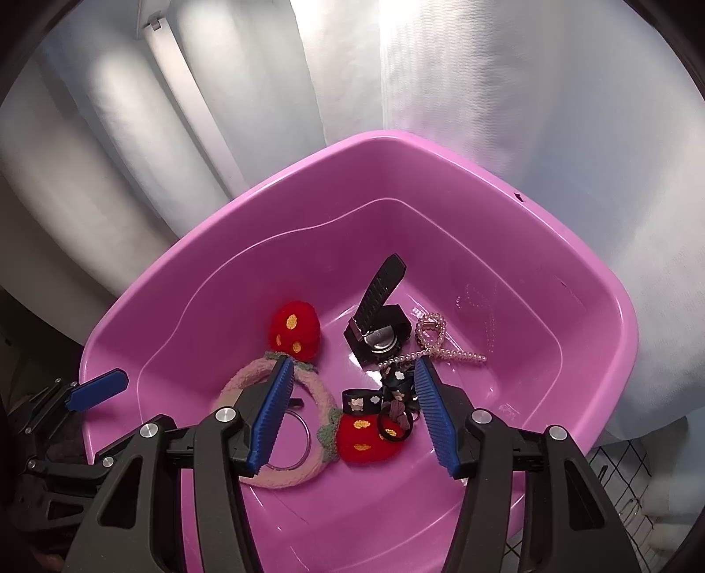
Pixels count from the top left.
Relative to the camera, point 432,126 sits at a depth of 15.9 cm.
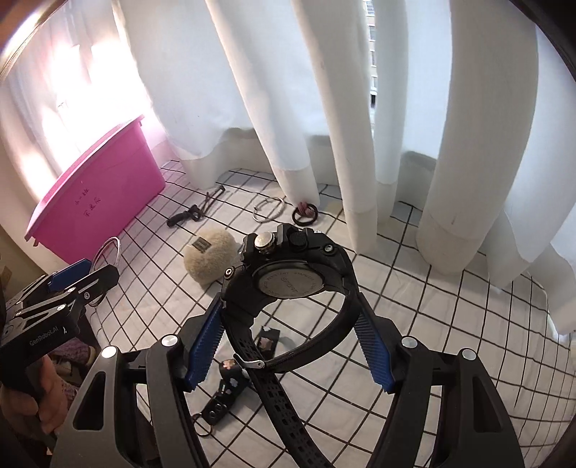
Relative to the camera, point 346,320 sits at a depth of 9.3 cm.
